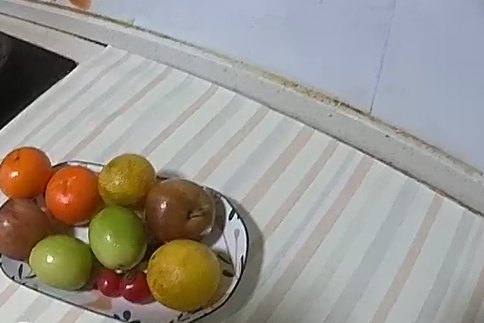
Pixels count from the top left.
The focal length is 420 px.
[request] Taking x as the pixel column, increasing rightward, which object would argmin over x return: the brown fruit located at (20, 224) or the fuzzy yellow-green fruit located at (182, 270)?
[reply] the brown fruit
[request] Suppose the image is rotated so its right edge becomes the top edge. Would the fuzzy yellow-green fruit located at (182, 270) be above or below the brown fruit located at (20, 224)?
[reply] above
